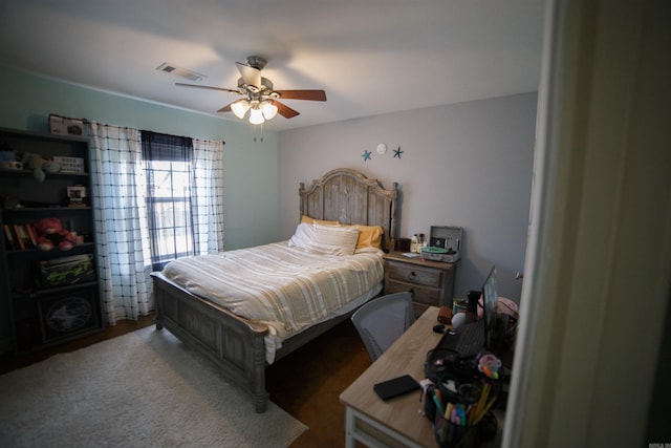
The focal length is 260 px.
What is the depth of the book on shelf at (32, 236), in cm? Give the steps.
Edges: (27, 223), (37, 246)
Real span ≈ 21.7 cm
Span in pixels = sqrt((37 - 27)^2 + (246 - 223)^2) = 25 px
Depth = focal length * real span / span in pixels = 260 * 21.7 / 25 = 225.7 cm
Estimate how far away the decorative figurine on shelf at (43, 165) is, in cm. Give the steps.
Edges: (22, 159), (60, 170)
Real span ≈ 34.6 cm
Span in pixels = sqrt((60 - 22)^2 + (170 - 159)^2) = 40 px
Depth = focal length * real span / span in pixels = 260 * 34.6 / 40 = 224.9 cm
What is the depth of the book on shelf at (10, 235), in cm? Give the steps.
Edges: (7, 224), (14, 249)
Real span ≈ 22.8 cm
Span in pixels = sqrt((14 - 7)^2 + (249 - 224)^2) = 26 px
Depth = focal length * real span / span in pixels = 260 * 22.8 / 26 = 228.0 cm
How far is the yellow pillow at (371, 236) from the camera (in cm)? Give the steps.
Edges: (358, 236), (382, 236)
Real span ≈ 30.4 cm
Span in pixels = 382 - 358 = 24 px
Depth = focal length * real span / span in pixels = 260 * 30.4 / 24 = 329.3 cm
